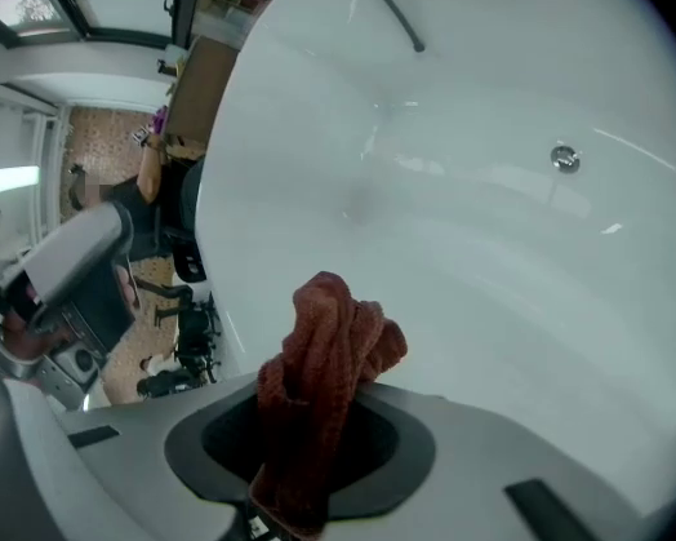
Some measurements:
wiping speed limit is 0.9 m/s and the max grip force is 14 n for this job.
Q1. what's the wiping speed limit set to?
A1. the wiping speed limit is 0.9 m/s.

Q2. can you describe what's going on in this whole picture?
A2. a gripper is holding a reddish-brown cloth over a big, glossy white basin that looks like a bathtub. off to the left there's a room with a few people, some dark chairs and a brownish floor, all showing up sideways. part of a grey device sits in front of the people.

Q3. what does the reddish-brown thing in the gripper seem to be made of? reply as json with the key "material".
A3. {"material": "fabric"}

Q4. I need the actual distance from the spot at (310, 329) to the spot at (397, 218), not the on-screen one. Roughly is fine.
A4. 19 in

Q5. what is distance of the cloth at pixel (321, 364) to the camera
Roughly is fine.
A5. 3 in

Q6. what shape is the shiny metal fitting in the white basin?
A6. it's round.

